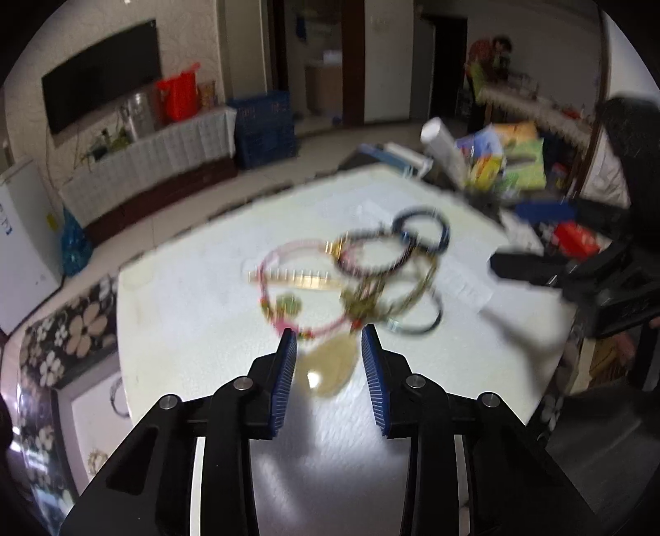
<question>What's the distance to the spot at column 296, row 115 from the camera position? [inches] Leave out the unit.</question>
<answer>112.0</answer>
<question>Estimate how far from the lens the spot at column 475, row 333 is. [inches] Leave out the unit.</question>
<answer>5.4</answer>
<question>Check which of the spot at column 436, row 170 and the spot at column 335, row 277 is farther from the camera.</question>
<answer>spot at column 436, row 170</answer>
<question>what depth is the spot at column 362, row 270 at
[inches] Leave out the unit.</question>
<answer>6.8</answer>
